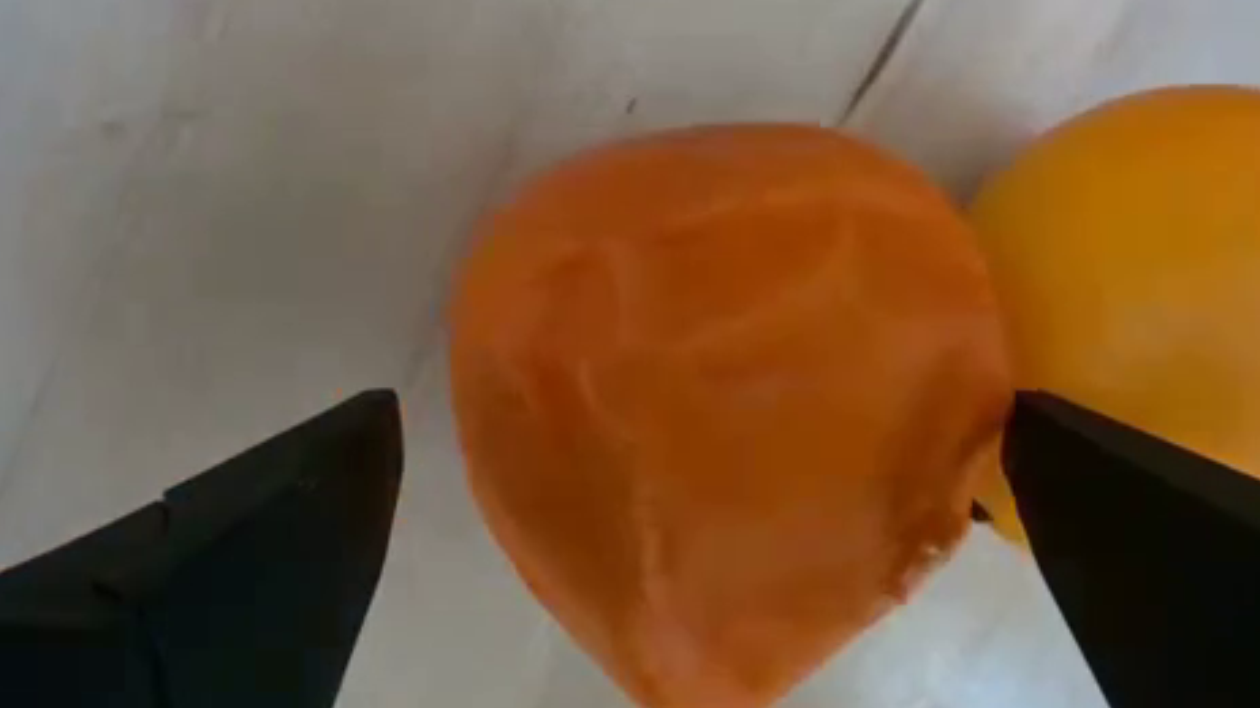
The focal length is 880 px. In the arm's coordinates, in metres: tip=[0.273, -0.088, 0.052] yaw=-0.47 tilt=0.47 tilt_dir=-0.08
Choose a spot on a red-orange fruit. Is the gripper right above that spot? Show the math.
Red-orange fruit: at (726, 405)
Going straight down, the gripper lands at: (691, 430)
Error right in the image ≈ -0.005 m (as if seen from straight overhead; perspective puts the point's pixel right of the landing spot)
Error up in the image ≈ 0.008 m
Image right, in the arm's axes = (cos(yaw), sin(yaw)) = (cos(-0.47), sin(-0.47)) = (0.892, -0.453)
Image up, in the arm's axes = (-sin(yaw), cos(yaw)) = (0.453, 0.892)
Move = error right × image right + error up × image up = -0.005 × (0.892, -0.453) + 0.008 × (0.453, 0.892) = (-0.001, 0.009) m
Target = tip + move = (0.273, -0.088) + (-0.001, 0.009) = (0.272, -0.079) m
Distance to move = √((-0.001)² + 0.009²) = 0.009 m
Lined up (within 0.02 m)? 0.009 < 0.02, so yes
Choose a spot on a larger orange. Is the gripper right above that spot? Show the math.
Larger orange: at (1228, 321)
Going straight down, the gripper lands at: (691, 430)
Error right in the image ≈ 0.077 m
Error up in the image ≈ 0.010 m
Image right, in the arm's axes = (cos(yaw), sin(yaw)) = (cos(-0.47), sin(-0.47)) = (0.892, -0.453)
Image up, in the arm's axes = (-sin(yaw), cos(yaw)) = (0.453, 0.892)
Move = error right × image right + error up × image up = 0.077 × (0.892, -0.453) + 0.010 × (0.453, 0.892) = (0.073, -0.026) m
Target = tip + move = (0.273, -0.088) + (0.073, -0.026) = (0.346, -0.114) m
Distance to move = √(0.073² + (-0.026)²) = 0.077 m
Lined up (within 0.02 m)? 0.077 ≥ 0.02, so no
